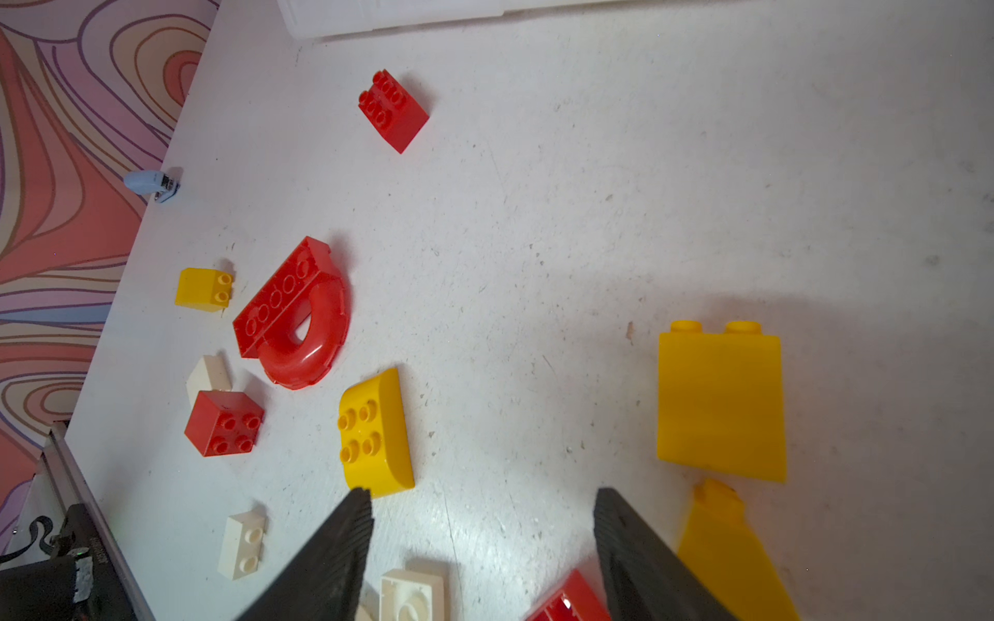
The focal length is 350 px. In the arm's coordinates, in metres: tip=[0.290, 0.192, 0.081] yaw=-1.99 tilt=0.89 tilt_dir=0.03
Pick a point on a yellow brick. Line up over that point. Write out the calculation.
Yellow brick: pixel (374, 454)
Spot straight below the gripper: (558, 479)
Offset right in the image ≈ -0.092 m
Offset up in the image ≈ 0.008 m
Image right, in the arm's axes = (cos(yaw), sin(yaw)) = (cos(-1.99), sin(-1.99)) = (-0.407, -0.913)
Image up, in the arm's axes = (-sin(yaw), cos(yaw)) = (0.913, -0.407)
Move = offset right × image right + offset up × image up = -0.092 × (-0.407, -0.913) + 0.008 × (0.913, -0.407) = (0.045, 0.081) m
New position = tip + move = (0.290, 0.192) + (0.045, 0.081) = (0.335, 0.273) m
Distance to move = √(0.045² + 0.081²) = 0.093 m
Already lined up (within 0.02 m)? 0.093 ≥ 0.02, so no
